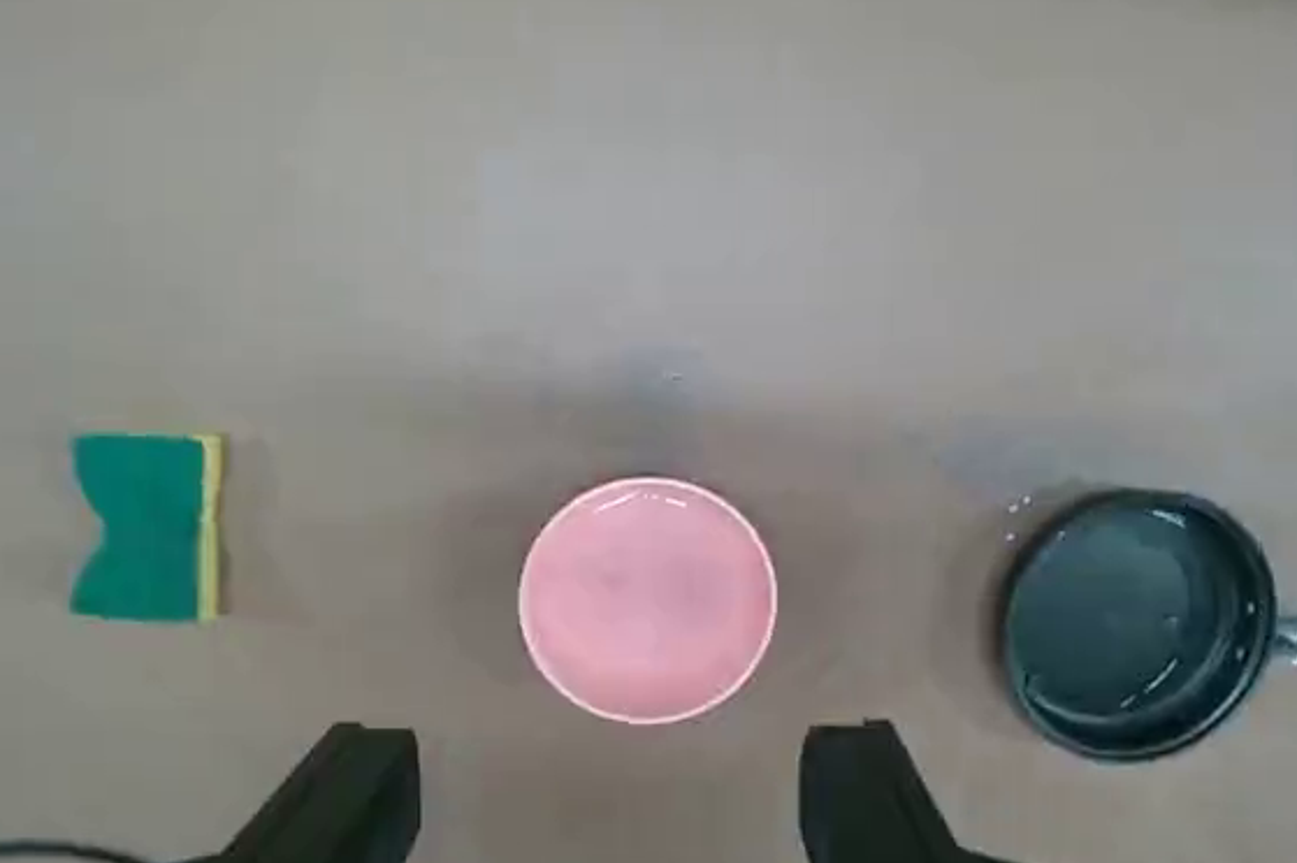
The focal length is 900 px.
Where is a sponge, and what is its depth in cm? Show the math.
Pixel: (147, 525)
Edges: (146, 620), (148, 434)
Apparent size = √((148 - 146)² + (620 - 434)²) = 186 px
True size ≈ 10.6 cm
Distance from the camera = focal length · true size / apparent size = 900 · 10.6 / 186 = 51.3 cm
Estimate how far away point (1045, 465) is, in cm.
52.0
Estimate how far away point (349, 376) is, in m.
0.493
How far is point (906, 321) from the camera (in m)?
0.502
